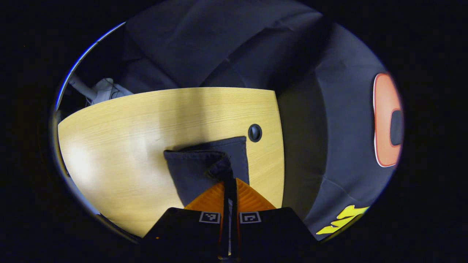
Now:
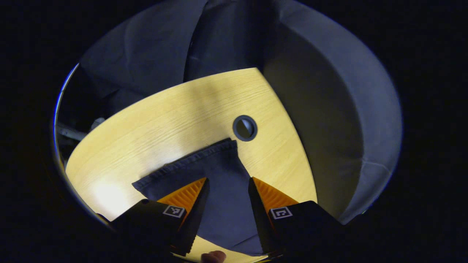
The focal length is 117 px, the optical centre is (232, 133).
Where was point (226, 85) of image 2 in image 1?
[251, 99]
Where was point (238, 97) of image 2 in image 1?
[257, 110]
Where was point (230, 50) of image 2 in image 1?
[261, 68]
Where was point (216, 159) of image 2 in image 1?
[232, 149]
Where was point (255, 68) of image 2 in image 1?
[273, 92]
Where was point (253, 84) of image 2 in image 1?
[268, 104]
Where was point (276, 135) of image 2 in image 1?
[270, 144]
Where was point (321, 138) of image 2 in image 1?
[300, 155]
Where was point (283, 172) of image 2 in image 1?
[266, 171]
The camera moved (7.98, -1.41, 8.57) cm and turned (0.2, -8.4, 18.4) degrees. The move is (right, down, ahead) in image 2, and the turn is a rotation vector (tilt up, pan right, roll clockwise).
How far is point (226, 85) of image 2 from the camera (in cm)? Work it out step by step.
In image 1: (251, 99)
Lens distortion: too large to triangulate
Estimated depth ≈ 23.1 cm
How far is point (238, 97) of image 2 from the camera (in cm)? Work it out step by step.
In image 1: (257, 110)
Lens distortion: too large to triangulate
Estimated depth ≈ 23.7 cm
